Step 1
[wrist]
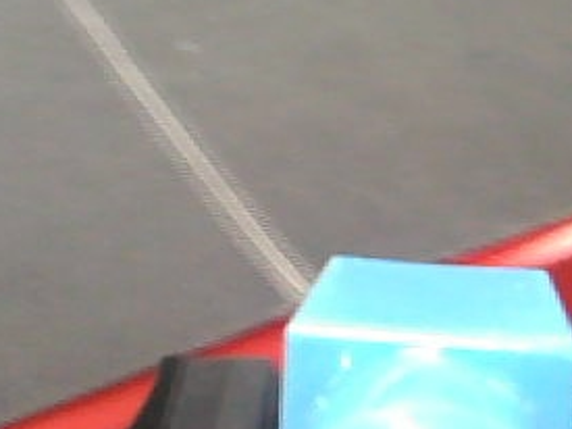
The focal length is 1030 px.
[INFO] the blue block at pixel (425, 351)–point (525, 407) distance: 0.5 in
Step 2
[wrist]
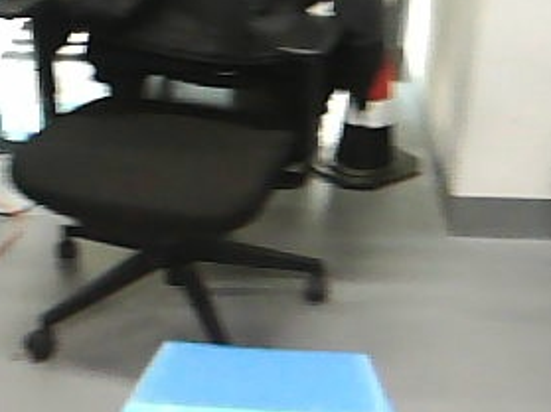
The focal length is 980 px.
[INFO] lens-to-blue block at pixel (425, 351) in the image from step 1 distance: 4.2 in
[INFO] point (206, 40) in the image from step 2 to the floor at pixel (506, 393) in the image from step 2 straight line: 34.8 in
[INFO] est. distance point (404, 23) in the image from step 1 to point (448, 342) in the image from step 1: 39.7 in
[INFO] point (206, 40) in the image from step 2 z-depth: 75.1 in
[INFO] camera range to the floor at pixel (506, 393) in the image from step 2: 72.7 in
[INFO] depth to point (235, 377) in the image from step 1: 4.4 in
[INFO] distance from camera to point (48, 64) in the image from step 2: 76.0 in
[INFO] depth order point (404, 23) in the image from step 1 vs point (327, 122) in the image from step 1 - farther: Point (404, 23) in the image from step 1
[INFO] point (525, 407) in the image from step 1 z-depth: 4.0 in
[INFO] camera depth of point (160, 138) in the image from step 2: 73.7 in
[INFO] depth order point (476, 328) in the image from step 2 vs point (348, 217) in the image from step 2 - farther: Point (348, 217) in the image from step 2
